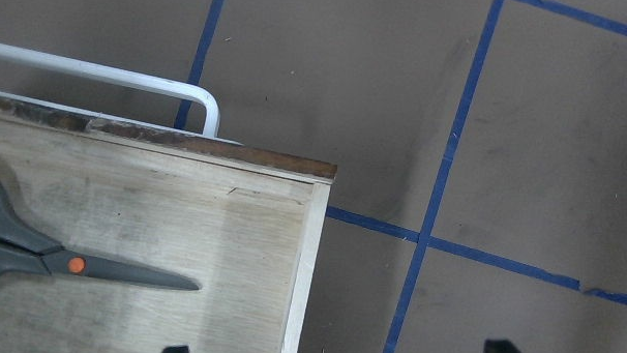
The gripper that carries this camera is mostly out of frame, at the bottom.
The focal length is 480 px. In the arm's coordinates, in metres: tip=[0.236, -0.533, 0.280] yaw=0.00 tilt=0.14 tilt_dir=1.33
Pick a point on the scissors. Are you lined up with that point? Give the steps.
Scissors: pixel (2, 244)
Going straight down, the gripper lands at: (313, 285)
Gap right in the picture ≈ -0.200 m
Gap up in the picture ≈ 0.024 m
Picture right, in the arm's axes = (cos(yaw), sin(yaw)) = (cos(0.00), sin(0.00)) = (1.000, 0.000)
Picture up, in the arm's axes = (-sin(yaw), cos(yaw)) = (0.000, 1.000)
Move = gap right · picture right + gap up · picture up = -0.200 · (1.000, 0.000) + 0.024 · (0.000, 1.000) = (-0.200, 0.024) m
New position = tip + move = (0.236, -0.533) + (-0.200, 0.024) = (0.036, -0.509) m
Distance to move = √((-0.200)² + 0.024²) = 0.201 m
Lined up (within 0.02 m)? 0.201 ≥ 0.02, so no
